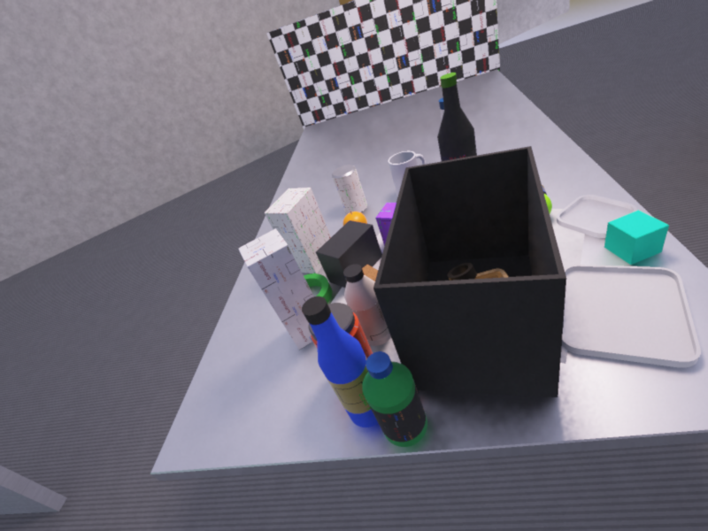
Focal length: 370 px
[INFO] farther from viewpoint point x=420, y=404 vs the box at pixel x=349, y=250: The box at pixel x=349, y=250
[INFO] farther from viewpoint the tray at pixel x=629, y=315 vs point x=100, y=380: Point x=100, y=380
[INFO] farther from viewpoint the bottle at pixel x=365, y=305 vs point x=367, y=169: Point x=367, y=169
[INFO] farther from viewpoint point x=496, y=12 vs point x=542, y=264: Point x=496, y=12
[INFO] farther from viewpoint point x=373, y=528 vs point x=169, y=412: Point x=169, y=412
